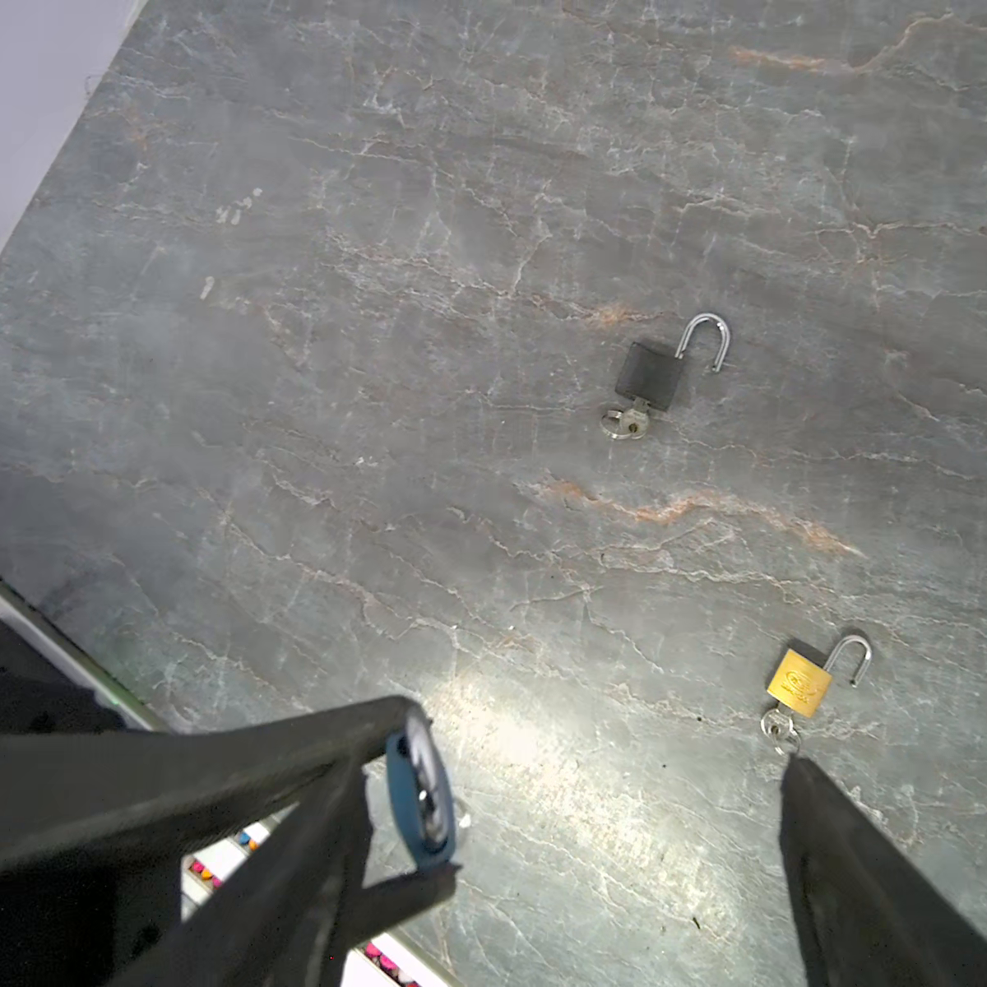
What's the remaining forward stroke to the brass lock at (800, 680)? Use cm.

14.6 centimeters

gripper has to go left to reach the brass lock at (800, 680)?

no

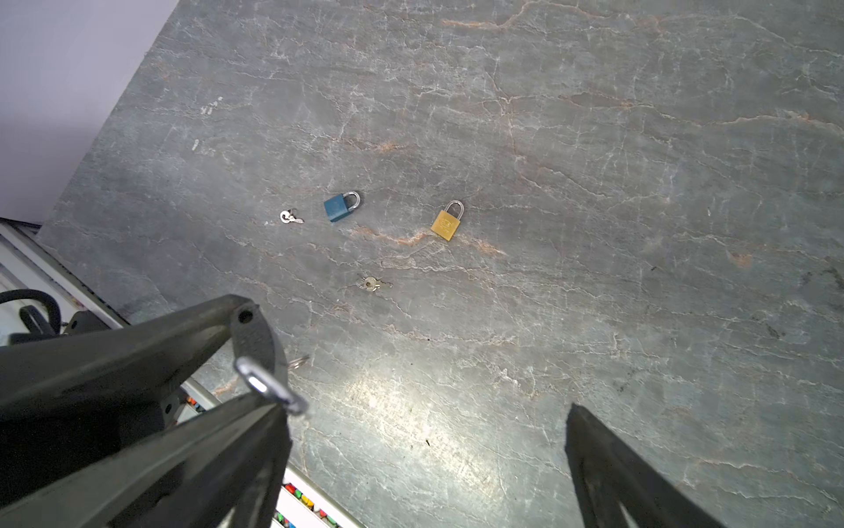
What's the remaining forward stroke to the blue padlock at (340, 207)? Use cm.

27.2 centimeters

gripper has to go left to reach the brass padlock at (446, 224)?

no

